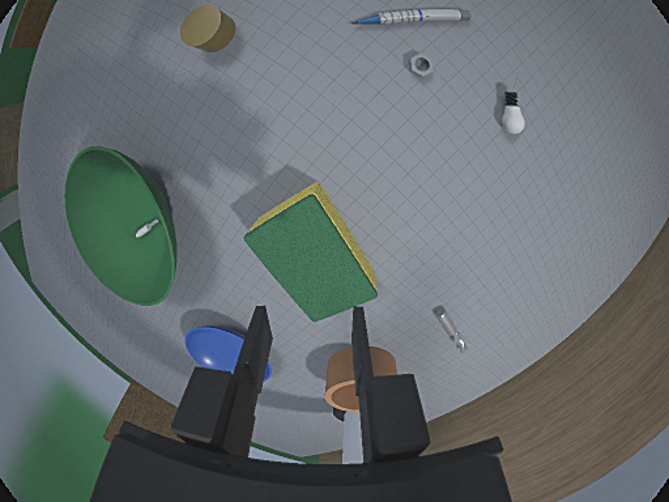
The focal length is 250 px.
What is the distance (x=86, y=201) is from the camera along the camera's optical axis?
6.97 inches

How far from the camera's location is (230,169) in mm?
188

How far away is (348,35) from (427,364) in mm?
371

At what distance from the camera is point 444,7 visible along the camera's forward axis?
112 millimetres

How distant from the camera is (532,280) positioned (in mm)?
229

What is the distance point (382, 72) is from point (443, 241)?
15.0cm

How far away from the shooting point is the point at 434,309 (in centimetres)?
25.2

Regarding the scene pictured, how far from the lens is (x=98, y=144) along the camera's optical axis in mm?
170

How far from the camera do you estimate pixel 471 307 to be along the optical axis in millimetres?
251

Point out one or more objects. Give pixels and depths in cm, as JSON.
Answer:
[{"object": "sponge", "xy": [312, 254], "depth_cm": 18.0}, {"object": "nut", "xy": [425, 60], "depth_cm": 13.5}, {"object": "cap", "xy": [208, 29], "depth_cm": 10.9}, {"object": "bowl", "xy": [115, 224], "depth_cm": 21.2}, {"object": "bulb", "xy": [512, 114], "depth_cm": 13.7}, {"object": "pen", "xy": [416, 16], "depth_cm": 11.5}]

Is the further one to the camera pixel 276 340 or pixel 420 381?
pixel 420 381

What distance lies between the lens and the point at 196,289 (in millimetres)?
256

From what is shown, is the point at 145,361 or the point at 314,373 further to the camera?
the point at 145,361

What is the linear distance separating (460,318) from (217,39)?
1.153ft

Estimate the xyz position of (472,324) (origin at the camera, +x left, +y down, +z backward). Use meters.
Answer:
(-0.167, 0.089, -0.264)

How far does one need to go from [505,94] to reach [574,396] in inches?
19.94

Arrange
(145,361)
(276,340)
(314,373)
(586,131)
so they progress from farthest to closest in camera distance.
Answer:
1. (145,361)
2. (314,373)
3. (276,340)
4. (586,131)

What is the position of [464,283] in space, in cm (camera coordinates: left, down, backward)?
(-13.4, 3.3, -23.4)
